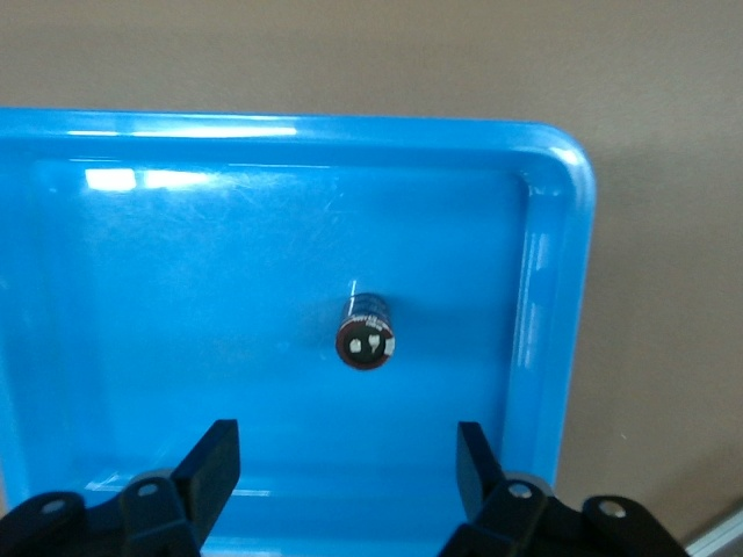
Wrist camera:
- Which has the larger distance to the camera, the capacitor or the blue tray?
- The farther one is the blue tray.
